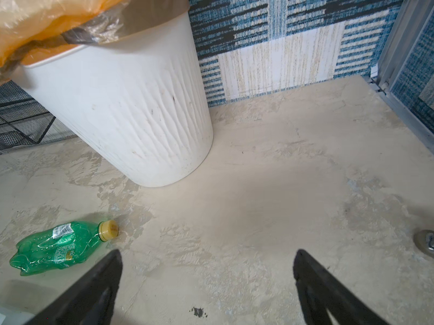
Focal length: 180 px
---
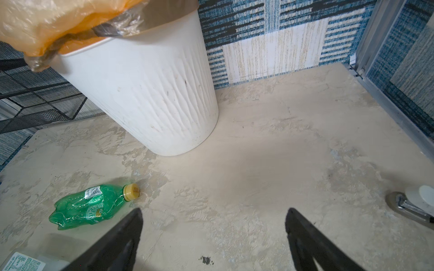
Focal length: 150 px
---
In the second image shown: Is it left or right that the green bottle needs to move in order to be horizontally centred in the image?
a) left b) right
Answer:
b
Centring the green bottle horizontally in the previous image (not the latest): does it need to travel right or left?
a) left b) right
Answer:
b
